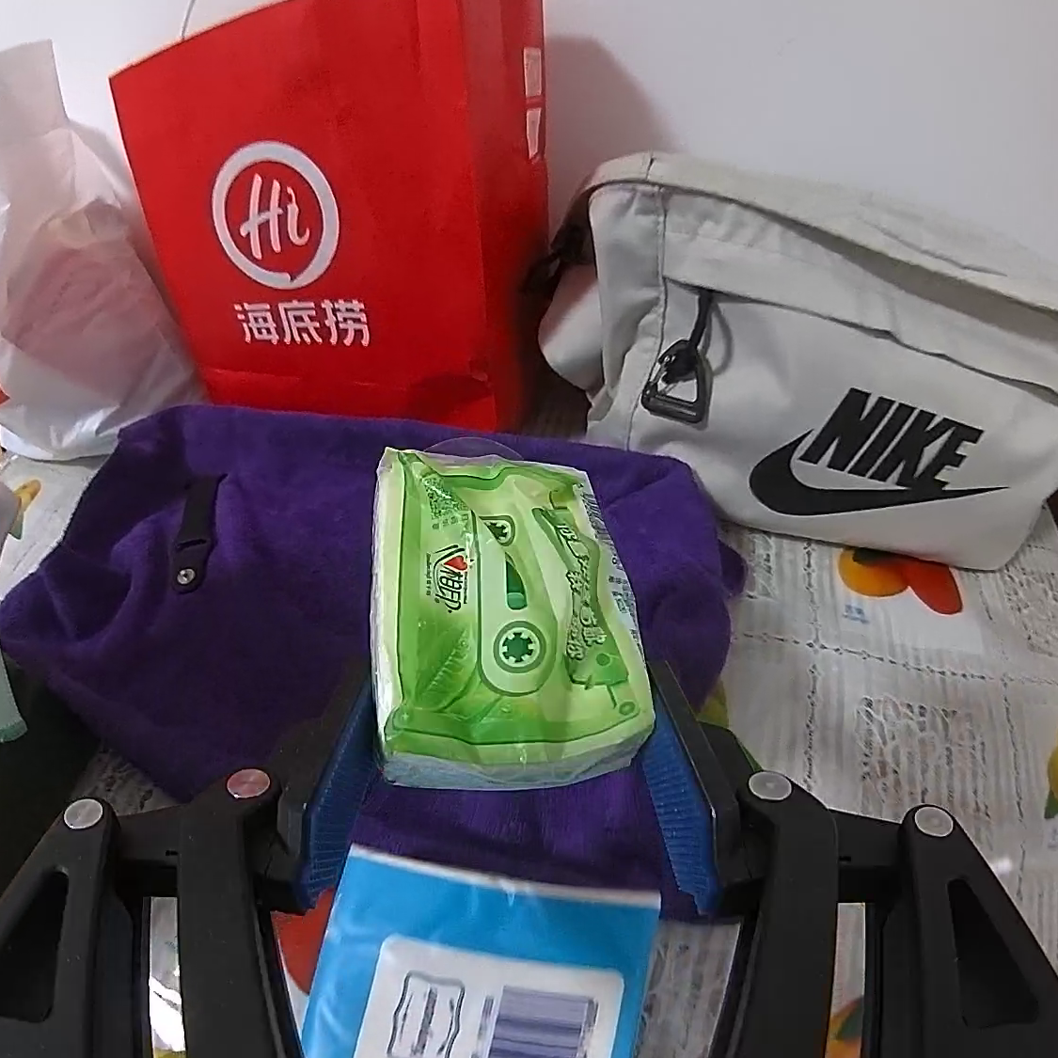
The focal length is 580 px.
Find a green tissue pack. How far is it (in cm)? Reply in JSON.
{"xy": [508, 610], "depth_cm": 10.8}
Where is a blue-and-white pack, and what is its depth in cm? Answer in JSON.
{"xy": [489, 986], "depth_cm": 11.2}
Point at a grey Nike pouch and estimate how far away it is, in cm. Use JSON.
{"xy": [856, 365], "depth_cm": 21.9}
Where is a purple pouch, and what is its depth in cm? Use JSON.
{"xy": [197, 601], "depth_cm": 27.1}
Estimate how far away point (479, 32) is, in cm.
18.5
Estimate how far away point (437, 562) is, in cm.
11.3
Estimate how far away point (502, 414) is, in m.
0.32
